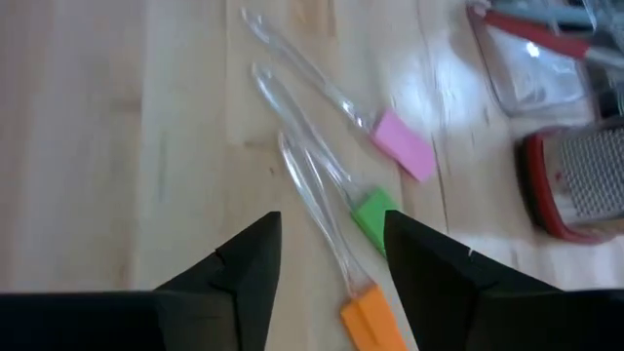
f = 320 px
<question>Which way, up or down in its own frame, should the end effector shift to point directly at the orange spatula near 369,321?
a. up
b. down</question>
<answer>b</answer>
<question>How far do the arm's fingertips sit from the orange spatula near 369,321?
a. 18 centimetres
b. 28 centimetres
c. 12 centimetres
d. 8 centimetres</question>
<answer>c</answer>
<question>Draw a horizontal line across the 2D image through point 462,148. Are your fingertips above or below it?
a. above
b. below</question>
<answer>b</answer>
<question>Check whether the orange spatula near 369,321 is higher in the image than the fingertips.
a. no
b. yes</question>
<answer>a</answer>
